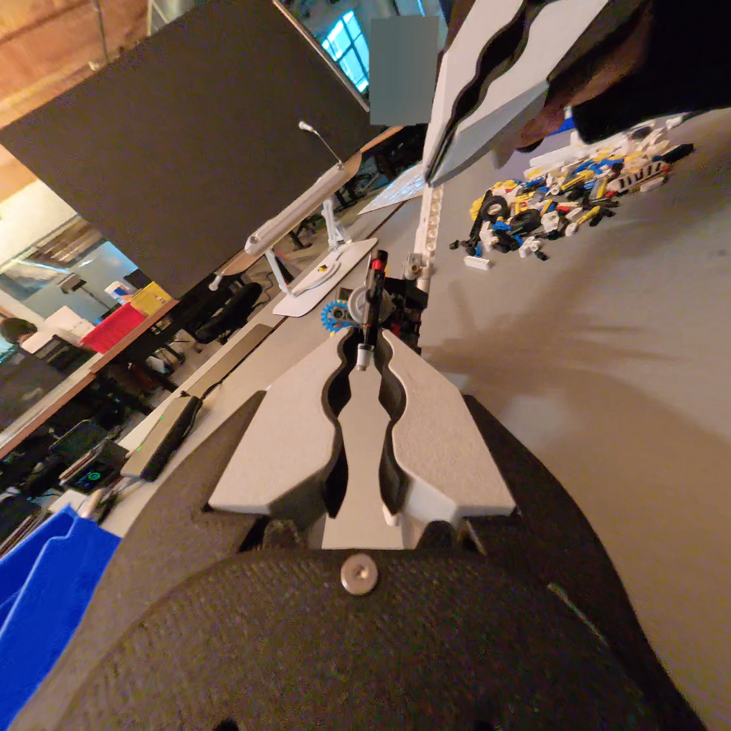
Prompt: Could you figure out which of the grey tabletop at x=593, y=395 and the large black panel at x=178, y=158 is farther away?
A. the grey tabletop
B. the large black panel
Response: B

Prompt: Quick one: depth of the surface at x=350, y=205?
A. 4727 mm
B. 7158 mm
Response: A

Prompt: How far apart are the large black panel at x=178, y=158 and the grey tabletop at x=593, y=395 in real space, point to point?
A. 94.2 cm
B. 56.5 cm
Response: B

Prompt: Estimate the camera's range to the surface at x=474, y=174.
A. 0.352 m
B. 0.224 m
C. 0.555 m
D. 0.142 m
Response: C

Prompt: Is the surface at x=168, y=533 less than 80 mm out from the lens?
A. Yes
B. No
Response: A

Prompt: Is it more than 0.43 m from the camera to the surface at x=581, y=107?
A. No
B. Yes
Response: A

